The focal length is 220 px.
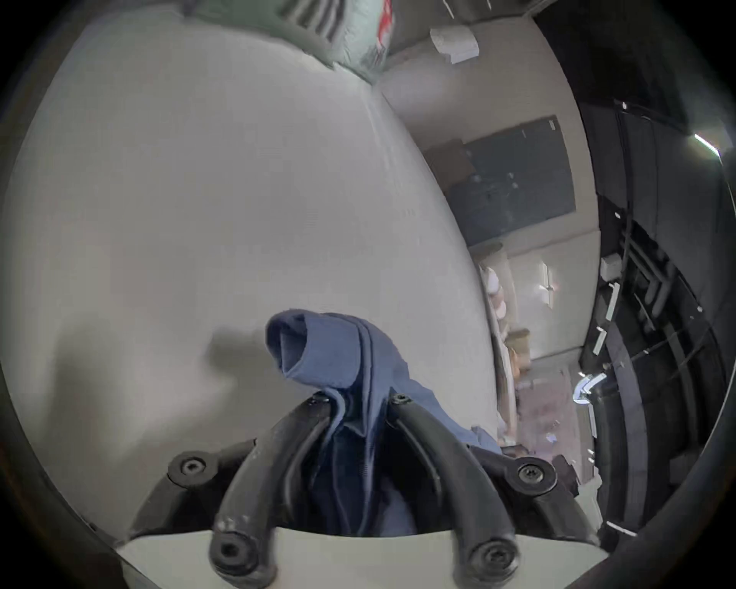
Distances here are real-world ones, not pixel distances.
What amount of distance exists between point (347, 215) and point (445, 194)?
2.93 metres

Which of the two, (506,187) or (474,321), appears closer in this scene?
(474,321)

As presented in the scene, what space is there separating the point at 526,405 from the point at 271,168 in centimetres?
838.0

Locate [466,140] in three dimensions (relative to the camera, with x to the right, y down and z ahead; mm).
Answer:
(1197, -1877, 2053)

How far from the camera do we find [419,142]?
2.21 meters

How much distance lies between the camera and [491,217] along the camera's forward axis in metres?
2.68

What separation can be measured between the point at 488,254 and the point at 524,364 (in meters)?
3.88

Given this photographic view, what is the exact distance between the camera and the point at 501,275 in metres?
3.00

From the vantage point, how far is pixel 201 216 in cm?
10.1

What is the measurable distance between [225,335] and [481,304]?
56.75 inches

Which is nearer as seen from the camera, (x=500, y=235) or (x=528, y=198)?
(x=528, y=198)

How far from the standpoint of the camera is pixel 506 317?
10.974ft

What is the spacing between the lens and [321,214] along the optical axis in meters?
0.20

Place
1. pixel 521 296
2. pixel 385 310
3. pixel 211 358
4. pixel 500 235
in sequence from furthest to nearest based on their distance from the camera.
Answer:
1. pixel 521 296
2. pixel 500 235
3. pixel 385 310
4. pixel 211 358

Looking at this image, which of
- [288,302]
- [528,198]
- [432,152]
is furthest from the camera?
[528,198]

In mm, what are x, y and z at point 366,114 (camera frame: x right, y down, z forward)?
(-6, -480, 453)

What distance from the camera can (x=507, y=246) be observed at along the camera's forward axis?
9.540 feet

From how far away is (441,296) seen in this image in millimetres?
479

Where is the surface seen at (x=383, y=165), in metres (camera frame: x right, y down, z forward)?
(0.032, -0.273, 0.410)

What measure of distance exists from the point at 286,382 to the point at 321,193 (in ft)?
0.59

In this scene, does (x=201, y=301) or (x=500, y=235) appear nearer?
(x=201, y=301)

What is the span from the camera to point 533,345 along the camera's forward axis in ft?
13.80

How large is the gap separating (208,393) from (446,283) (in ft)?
1.85
